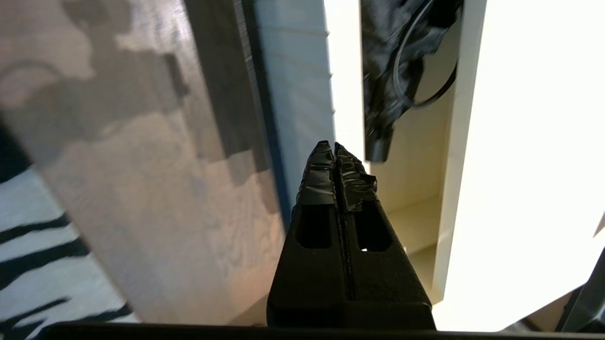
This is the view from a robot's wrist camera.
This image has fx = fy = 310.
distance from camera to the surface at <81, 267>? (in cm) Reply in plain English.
Around 58 centimeters.
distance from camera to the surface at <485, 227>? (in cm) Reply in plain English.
Around 30 centimeters.
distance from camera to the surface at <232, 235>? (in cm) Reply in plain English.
Around 69 centimeters.
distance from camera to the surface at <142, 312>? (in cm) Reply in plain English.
Around 67 centimeters.
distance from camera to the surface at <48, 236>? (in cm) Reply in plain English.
Around 53 centimeters.
